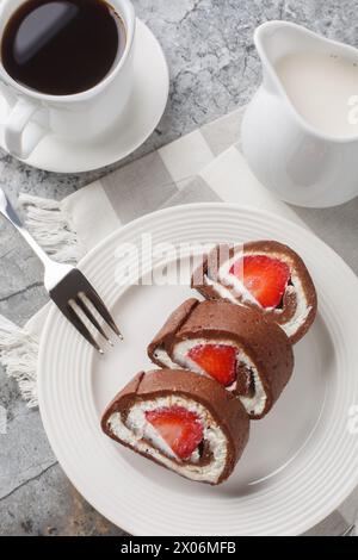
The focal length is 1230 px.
how far away is the strawberry slice near <263, 278> from the camera in this shot
77.6 cm.
how far away is the chocolate roll cake slice near <180, 423> from the camera in this shot
76.0 cm.
how far away is the surface at <189, 380> from the camera in this shot
74.9 cm.
how far away is the surface at <71, 36> from the camera in this shot
77.9 cm.
how far away is the surface at <79, 178> from the camera in this shot
82.9 cm.
how far away is the surface at <80, 238> from the camera in this shot
82.0 cm.
What is the direct line distance between the chocolate roll cake slice near <180, 423> and the strawberry slice near <263, 278>?
10.6 cm.
Using depth, how far is the surface at <71, 36> from the surface at <80, 238>?
13.4 cm.
